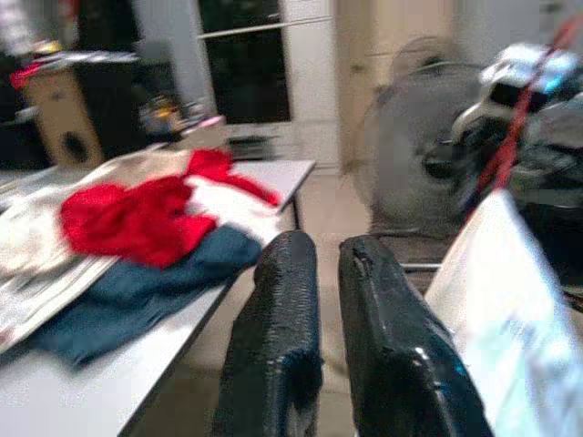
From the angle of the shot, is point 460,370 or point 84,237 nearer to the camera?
point 460,370

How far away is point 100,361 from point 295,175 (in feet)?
2.299

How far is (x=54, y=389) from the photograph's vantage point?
41.4 centimetres

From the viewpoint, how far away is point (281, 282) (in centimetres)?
6.9

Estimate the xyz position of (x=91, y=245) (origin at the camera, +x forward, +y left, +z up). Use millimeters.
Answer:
(548, 305, -40)

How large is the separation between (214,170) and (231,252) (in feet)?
1.107

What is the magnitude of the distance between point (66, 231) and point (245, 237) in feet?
0.918

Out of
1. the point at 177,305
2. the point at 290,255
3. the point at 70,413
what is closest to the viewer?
the point at 290,255

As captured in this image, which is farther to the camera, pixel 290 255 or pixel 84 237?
pixel 84 237

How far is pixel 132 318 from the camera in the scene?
498 mm

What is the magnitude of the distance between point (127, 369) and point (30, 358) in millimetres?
140

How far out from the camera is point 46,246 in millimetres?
587

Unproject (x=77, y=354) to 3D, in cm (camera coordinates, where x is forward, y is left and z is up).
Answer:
(43.5, 25.9, -16.2)

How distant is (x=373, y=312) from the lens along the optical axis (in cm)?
6.4

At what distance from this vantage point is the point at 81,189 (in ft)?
2.189

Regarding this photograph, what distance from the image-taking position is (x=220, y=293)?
0.556m

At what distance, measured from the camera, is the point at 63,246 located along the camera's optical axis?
57.2cm

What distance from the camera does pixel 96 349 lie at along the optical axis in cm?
44.0

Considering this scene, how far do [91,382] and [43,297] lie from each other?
0.161 meters

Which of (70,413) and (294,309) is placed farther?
(70,413)

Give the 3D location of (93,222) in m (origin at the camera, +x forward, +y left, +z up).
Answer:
(0.560, 0.309, -0.006)

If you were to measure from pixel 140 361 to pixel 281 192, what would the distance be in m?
0.564

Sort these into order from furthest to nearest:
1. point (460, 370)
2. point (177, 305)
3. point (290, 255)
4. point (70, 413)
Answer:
point (177, 305)
point (70, 413)
point (290, 255)
point (460, 370)
